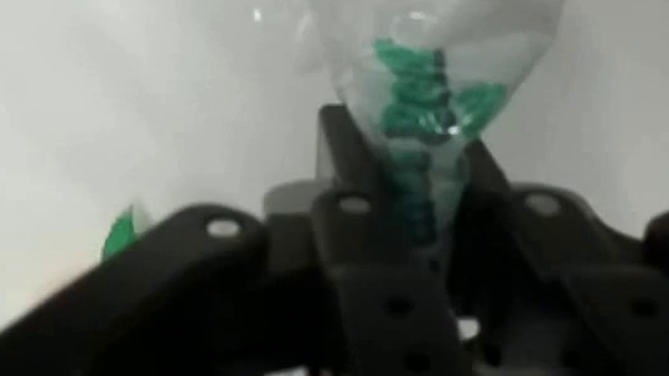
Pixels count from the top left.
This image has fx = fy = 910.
(1) Distance of the bag near x=440, y=6 from the lens (millimeters)?
Solution: 139 mm
(2) Okay, pixel x=623, y=314 versus pixel x=642, y=47: which one's closer to the camera?
Solution: pixel x=623, y=314
(3) how far behind pixel x=587, y=265, depth-wise, is pixel x=594, y=50 (millimeters)?
Solution: 179 mm
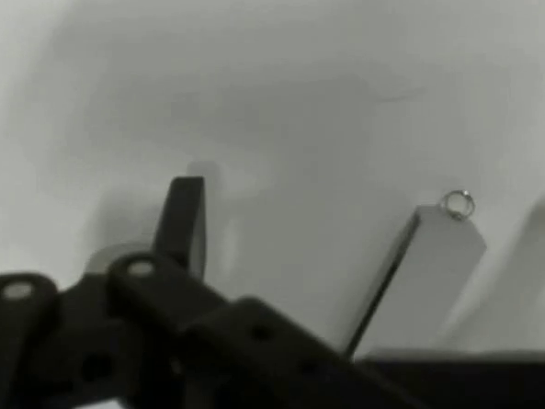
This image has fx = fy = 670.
(4) Distance of pixel x=28, y=247 from the lens (millimeters)?
Solution: 186 mm
(5) Okay, pixel x=10, y=342 versus pixel x=425, y=29: which one's closer to the camera?
Solution: pixel x=10, y=342
